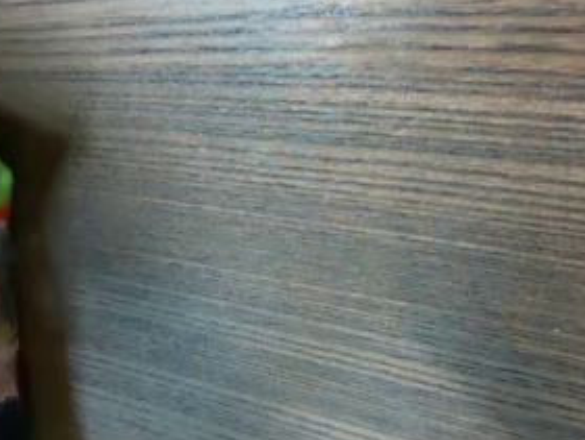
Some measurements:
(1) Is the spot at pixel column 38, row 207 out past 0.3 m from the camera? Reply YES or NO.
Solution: NO
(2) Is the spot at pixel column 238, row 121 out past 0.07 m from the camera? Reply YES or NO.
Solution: YES
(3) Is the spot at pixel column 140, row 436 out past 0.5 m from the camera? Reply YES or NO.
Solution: NO
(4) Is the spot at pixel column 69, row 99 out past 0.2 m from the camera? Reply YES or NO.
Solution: NO
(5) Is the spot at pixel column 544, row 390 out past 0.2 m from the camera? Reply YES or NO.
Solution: NO
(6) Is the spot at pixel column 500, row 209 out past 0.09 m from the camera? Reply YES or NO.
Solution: YES
